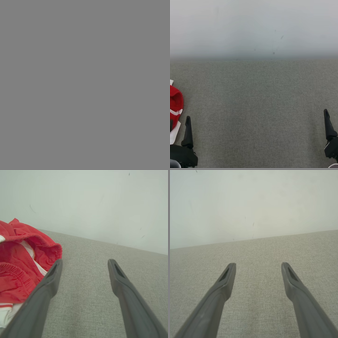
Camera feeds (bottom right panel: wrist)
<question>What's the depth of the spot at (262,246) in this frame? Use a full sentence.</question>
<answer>The spot at (262,246) lies at roughly 34.4cm from the camera.</answer>
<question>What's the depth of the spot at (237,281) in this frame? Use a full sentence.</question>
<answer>The spot at (237,281) lies at roughly 24.0cm from the camera.</answer>
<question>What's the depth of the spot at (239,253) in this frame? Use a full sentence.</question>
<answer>The spot at (239,253) lies at roughly 33.0cm from the camera.</answer>
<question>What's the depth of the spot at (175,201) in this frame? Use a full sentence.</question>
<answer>The spot at (175,201) lies at roughly 51.8cm from the camera.</answer>
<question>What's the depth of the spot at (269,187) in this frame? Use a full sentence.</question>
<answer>The spot at (269,187) lies at roughly 45.0cm from the camera.</answer>
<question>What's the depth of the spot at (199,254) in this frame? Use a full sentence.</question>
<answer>The spot at (199,254) lies at roughly 36.6cm from the camera.</answer>
